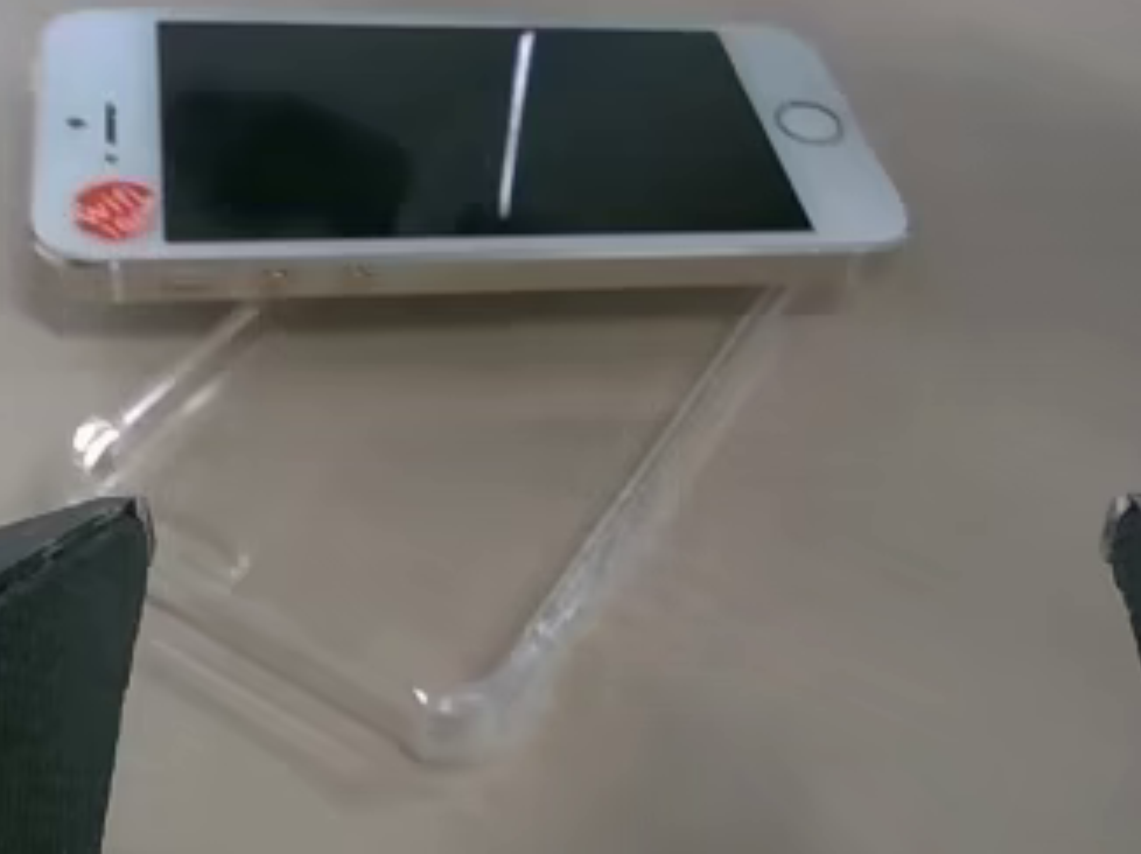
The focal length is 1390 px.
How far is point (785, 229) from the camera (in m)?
0.189
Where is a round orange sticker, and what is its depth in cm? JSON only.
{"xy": [110, 204], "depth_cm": 17.1}
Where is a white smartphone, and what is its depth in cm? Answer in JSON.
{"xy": [225, 152], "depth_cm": 18.1}
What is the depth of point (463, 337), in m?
0.180
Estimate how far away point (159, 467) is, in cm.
15.9
